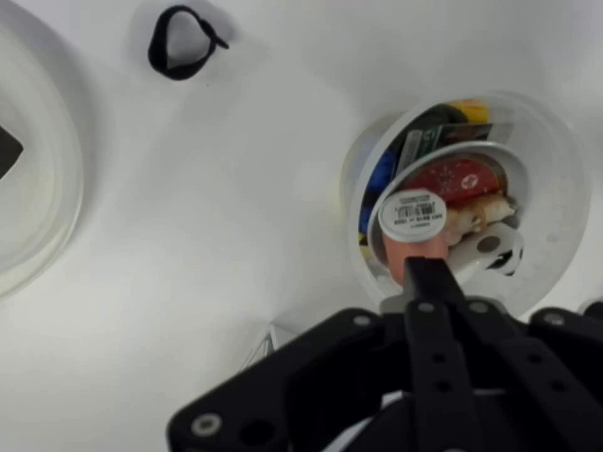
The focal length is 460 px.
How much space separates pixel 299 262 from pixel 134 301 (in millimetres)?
92

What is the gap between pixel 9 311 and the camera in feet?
0.813

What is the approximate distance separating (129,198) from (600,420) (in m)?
0.221

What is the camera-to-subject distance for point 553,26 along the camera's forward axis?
0.827 ft

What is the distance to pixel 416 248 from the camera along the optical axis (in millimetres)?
195

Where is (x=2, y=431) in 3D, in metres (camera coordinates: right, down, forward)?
(-0.162, 0.113, 0.268)

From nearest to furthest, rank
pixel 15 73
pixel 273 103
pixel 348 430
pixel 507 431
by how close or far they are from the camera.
pixel 507 431 → pixel 348 430 → pixel 15 73 → pixel 273 103

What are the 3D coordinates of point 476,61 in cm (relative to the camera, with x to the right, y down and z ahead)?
(9.8, -9.2, 25.0)

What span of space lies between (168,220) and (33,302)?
79 millimetres

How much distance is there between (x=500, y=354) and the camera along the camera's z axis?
9.6cm

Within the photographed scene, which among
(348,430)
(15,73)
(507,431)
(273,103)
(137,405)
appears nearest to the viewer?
(507,431)

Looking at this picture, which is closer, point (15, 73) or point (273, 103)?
point (15, 73)

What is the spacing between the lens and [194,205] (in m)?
0.247

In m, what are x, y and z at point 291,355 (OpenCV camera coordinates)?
(-0.002, 0.030, 0.106)

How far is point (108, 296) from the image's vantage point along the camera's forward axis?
0.254m

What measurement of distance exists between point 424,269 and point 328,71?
131 mm

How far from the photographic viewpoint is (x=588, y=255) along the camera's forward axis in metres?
0.307

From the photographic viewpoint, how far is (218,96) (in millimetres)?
232

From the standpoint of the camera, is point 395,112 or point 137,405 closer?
point 395,112

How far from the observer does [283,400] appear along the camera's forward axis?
9.3cm

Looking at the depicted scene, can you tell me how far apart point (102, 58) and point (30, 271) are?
0.104 metres

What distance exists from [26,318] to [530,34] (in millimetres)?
312
